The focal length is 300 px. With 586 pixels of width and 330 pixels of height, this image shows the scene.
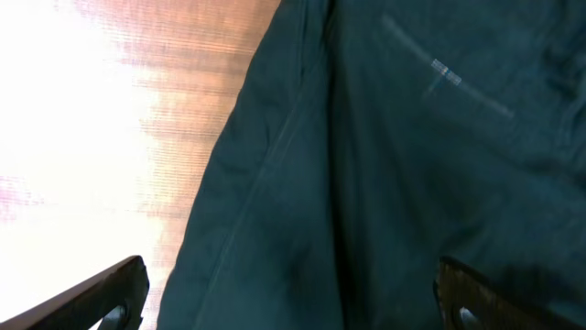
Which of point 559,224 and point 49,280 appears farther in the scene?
point 559,224

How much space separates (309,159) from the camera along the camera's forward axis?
0.625ft

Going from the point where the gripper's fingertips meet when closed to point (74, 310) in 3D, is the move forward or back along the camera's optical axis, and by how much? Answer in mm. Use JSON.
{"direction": "back", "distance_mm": 31}

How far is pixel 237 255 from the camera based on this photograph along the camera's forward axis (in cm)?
18.5

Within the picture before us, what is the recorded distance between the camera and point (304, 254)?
0.635ft

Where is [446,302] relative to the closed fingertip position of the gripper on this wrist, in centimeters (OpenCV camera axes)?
(4.7, 0.7, -0.7)

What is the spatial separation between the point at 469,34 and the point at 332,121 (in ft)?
0.40

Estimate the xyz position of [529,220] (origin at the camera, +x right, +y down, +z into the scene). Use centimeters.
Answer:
(17.1, 3.9, 21.3)

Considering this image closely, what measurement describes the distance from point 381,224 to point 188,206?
0.13 meters

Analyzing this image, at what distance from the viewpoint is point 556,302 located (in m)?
0.21

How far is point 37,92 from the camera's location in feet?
0.57

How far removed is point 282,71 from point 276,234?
10.3 cm

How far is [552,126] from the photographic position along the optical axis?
21.9cm

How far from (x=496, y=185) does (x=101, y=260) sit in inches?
10.92

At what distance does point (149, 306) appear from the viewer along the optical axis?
201 millimetres

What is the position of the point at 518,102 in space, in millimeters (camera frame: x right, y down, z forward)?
(167, -47, 219)

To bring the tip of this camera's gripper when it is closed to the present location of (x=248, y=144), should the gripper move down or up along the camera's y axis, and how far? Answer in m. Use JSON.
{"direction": "up", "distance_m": 0.047}

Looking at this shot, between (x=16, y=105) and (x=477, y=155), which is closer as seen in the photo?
(x=16, y=105)

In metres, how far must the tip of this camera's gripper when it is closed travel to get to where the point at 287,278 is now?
0.10

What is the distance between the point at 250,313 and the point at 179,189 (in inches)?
3.66

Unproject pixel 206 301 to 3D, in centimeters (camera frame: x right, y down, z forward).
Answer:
(-5.5, 8.5, 18.6)

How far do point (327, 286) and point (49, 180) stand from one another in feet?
0.61

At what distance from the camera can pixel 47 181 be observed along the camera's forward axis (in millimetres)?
180

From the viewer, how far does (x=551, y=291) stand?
21.0cm
